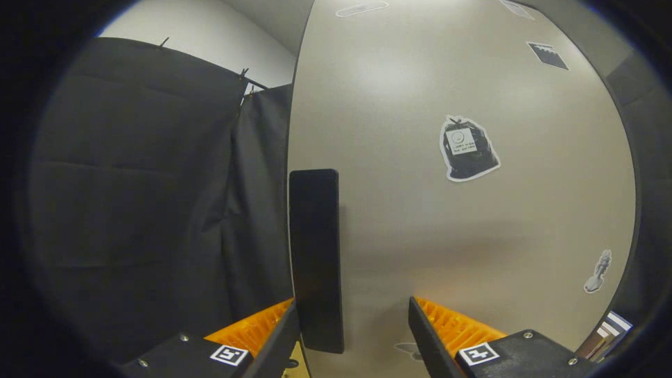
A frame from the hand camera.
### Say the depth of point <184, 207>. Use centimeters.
Looks like 74cm.

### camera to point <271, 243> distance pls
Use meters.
Roughly 0.84m from the viewpoint.

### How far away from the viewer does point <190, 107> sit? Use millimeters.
It's roughly 803mm from the lens.

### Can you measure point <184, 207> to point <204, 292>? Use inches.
The distance is about 15in.

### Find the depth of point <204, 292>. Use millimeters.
Close to 697mm.

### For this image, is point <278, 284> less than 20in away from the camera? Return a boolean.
False

